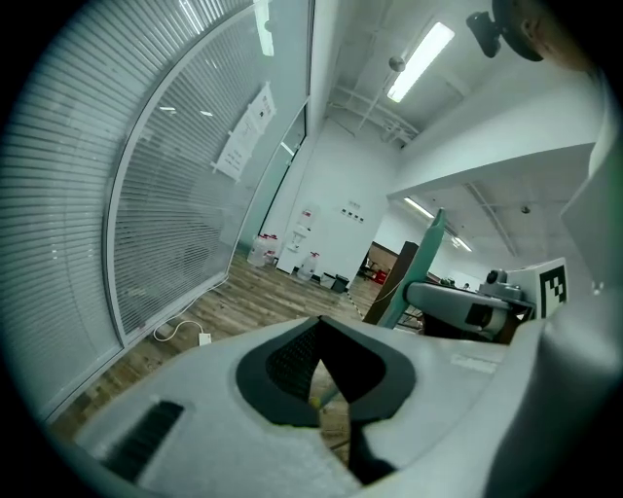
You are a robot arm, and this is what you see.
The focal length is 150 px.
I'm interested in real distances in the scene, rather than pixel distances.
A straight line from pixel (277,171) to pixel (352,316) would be 2.50 m long.
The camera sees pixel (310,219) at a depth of 2.61 m.
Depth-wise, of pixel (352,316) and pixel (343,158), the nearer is pixel (352,316).
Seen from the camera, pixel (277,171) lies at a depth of 2.13 m.
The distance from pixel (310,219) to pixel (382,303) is 1.78 m.
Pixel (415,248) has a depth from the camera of 1.55 m.
